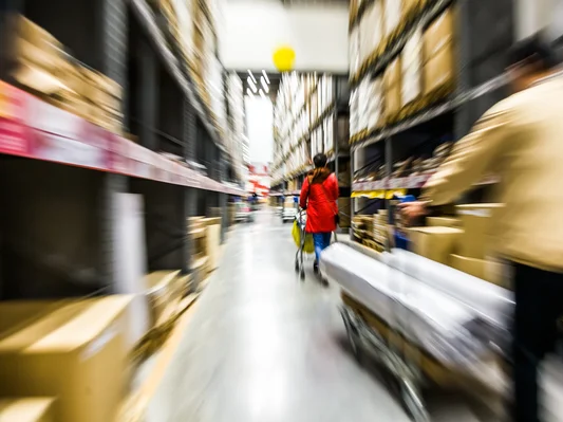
What's nearer the camera in this picture, the beige jacket near (539, 170) or the packaged goods on shelf near (439, 56)? Answer: the beige jacket
Could you check which is nearer to the camera, point (448, 243) or point (172, 233)? Answer: point (448, 243)
Estimate the camera's range to point (531, 103). Measure in meters. Answer: about 1.50 metres
Along the viewing direction, how far away is point (448, 318)? Measure in meters. Answer: about 1.70 metres
In three-dimensional space, how far apart are the packaged goods on shelf near (439, 56) and the beige jacket near (539, 170)? Measure in meters. Answer: about 2.14 metres
